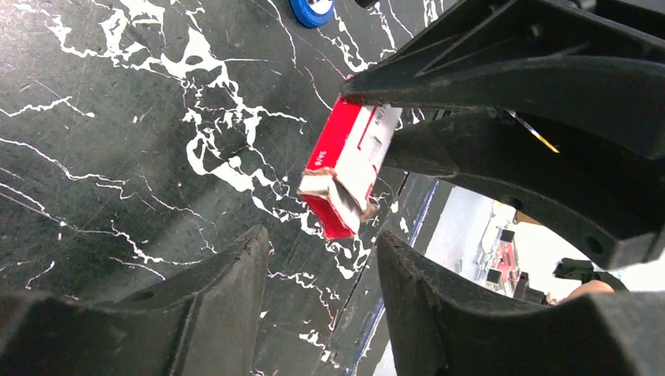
### Set the gripper width for the box: how wide is it, in metres?
0.031

### Actual length of the box, please. Use metres.
0.062

### What's the distance from my viewpoint to the box, in metres?
0.137

